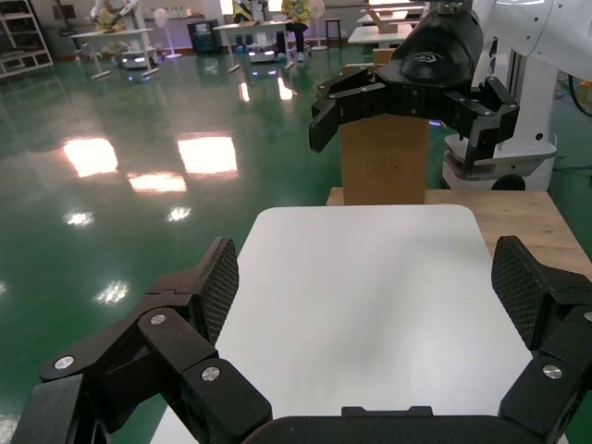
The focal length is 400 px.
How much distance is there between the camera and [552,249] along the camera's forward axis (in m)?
1.401

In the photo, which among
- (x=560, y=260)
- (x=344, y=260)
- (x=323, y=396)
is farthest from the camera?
(x=560, y=260)

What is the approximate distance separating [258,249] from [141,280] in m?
1.147

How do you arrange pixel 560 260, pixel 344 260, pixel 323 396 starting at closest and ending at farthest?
1. pixel 323 396
2. pixel 344 260
3. pixel 560 260

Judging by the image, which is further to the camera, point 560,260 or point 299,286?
point 560,260

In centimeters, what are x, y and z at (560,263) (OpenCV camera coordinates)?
(93.4, 14.6, 133.5)

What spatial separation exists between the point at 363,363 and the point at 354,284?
0.187m

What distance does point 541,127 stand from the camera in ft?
5.816

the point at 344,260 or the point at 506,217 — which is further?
the point at 506,217

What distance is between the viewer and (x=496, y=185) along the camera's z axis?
75.27 inches

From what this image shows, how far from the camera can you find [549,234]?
1470 millimetres

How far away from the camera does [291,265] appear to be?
0.855m

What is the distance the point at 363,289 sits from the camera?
30.12 inches

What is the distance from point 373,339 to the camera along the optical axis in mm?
659

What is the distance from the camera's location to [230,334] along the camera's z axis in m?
0.711

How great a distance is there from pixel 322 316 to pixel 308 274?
124 mm

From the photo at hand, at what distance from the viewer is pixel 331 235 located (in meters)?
0.936

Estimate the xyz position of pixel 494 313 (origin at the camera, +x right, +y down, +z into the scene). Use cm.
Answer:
(34.4, 15.8, 66.6)

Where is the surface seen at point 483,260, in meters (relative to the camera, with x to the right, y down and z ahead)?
(0.383, 0.079, 0.790)

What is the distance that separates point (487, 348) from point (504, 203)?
1263mm

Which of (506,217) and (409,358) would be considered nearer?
(409,358)

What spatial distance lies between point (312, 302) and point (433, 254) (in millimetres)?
282

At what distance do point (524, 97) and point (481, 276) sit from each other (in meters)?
1.337
